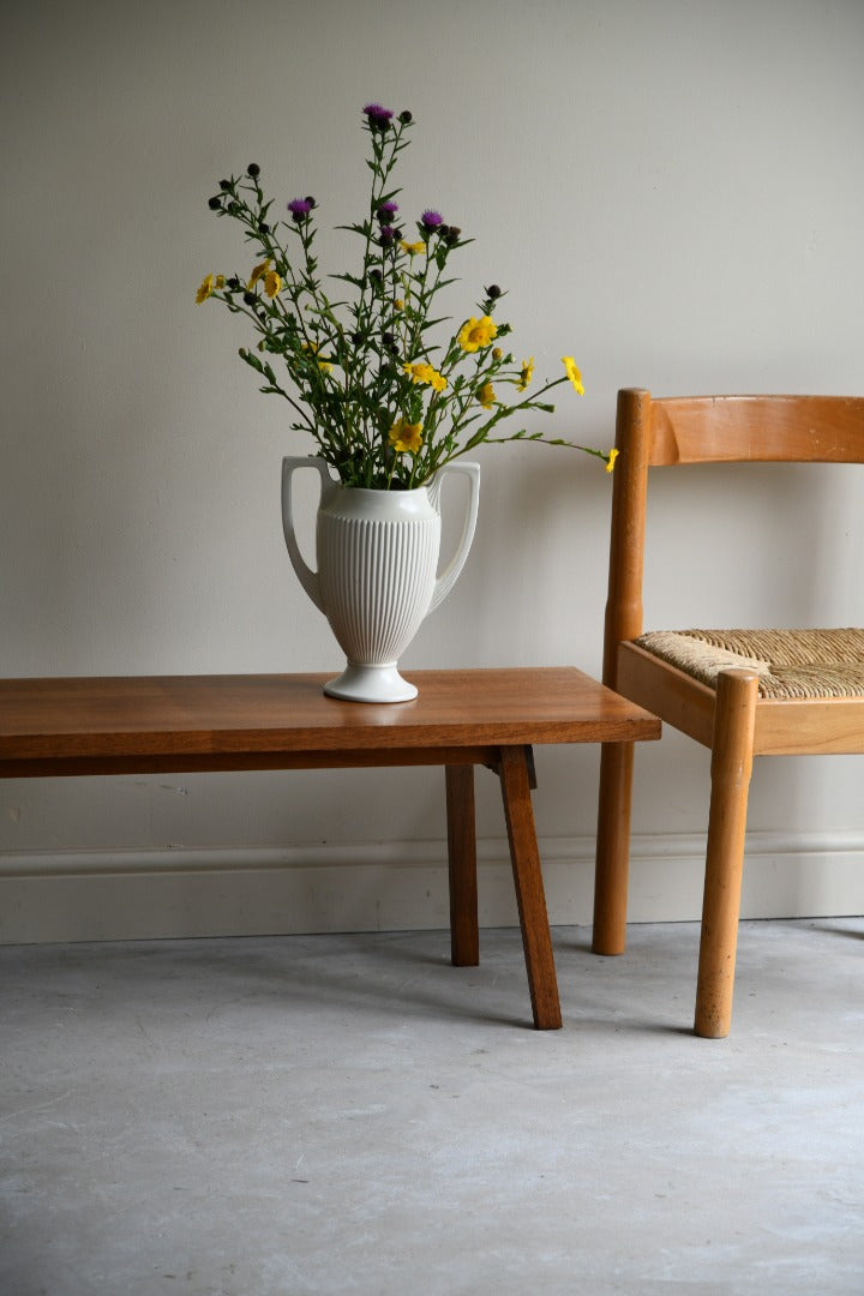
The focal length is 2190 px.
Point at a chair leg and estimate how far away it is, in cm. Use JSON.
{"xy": [726, 849], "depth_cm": 263.3}
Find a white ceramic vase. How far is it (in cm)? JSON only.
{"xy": [376, 570], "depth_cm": 261.6}
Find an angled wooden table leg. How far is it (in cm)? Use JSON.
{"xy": [531, 887], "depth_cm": 267.0}
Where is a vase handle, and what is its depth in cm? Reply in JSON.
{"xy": [467, 529], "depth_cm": 271.9}
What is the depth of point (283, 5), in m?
2.842
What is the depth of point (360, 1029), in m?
2.697
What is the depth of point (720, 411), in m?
2.915
